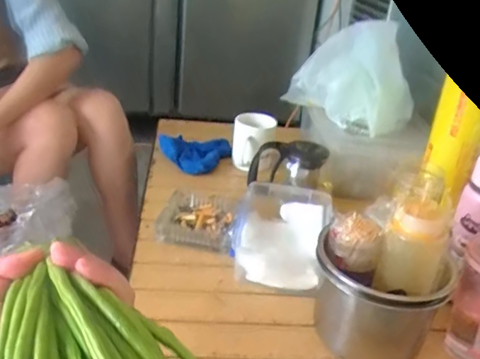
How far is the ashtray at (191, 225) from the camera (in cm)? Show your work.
Edges: (155, 221), (229, 236)
Real size ≈ 12.2 cm
Size in pixels = √((229 − 155)² + (236 − 221)²) = 76 px
Focal length ≈ 500 px
Depth = focal length × real size / size in pixels = 500 × 12.2 / 76 = 80.3 cm
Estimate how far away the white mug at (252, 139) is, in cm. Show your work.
Edges: (247, 112), (247, 171)
Real size ≈ 11.8 cm
Size in pixels = 171 − 112 = 59 px
Depth = focal length × real size / size in pixels = 500 × 11.8 / 59 = 100.0 cm
